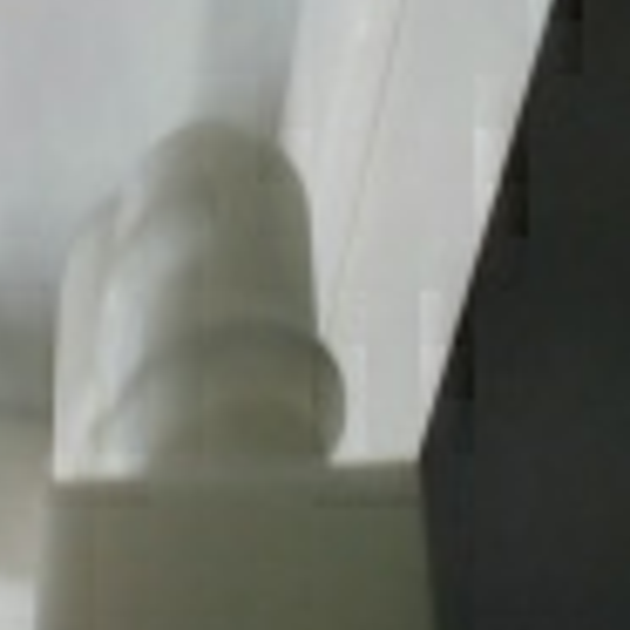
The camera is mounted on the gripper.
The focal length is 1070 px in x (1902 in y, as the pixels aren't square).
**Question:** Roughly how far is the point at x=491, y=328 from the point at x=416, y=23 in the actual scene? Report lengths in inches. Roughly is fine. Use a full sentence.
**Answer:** distance from the point at x=491, y=328 to the point at x=416, y=23 is roughly 3 in

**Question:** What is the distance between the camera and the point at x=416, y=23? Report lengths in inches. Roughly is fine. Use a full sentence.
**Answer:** The point at x=416, y=23 has a depth from the camera of 6 in.

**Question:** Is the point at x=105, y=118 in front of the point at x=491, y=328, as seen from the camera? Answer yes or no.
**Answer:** yes

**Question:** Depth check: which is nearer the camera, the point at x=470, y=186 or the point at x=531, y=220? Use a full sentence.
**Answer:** Between the point at x=531, y=220 and the point at x=470, y=186, the nearer to the camera turns out to be the point at x=470, y=186.

